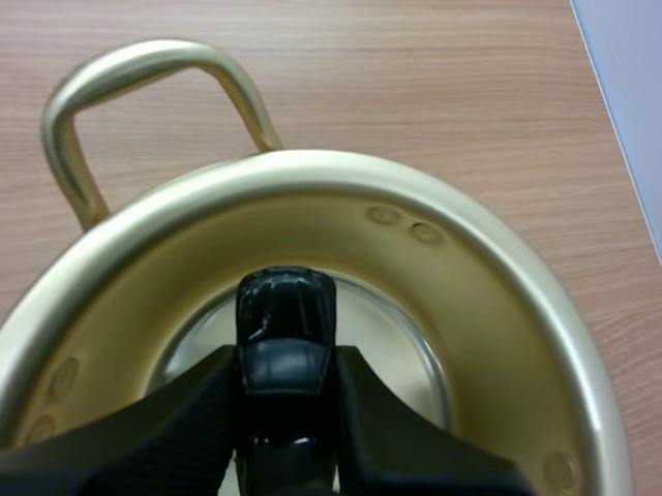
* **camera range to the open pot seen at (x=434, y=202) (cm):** 11.5
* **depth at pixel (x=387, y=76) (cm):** 20.9
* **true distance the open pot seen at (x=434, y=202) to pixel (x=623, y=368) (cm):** 15.6
